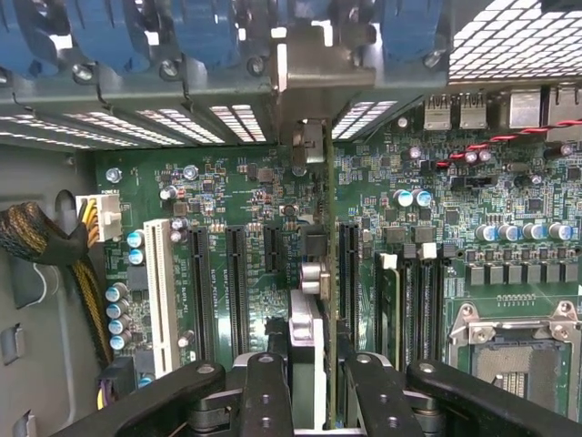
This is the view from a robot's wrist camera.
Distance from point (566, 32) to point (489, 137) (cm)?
About 9 centimetres.

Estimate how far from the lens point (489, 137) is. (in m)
About 0.19 metres.

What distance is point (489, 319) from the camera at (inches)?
About 8 inches.

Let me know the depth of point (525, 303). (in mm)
About 201 millimetres.

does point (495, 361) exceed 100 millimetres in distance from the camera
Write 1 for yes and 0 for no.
1

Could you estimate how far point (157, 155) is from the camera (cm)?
About 19 centimetres.

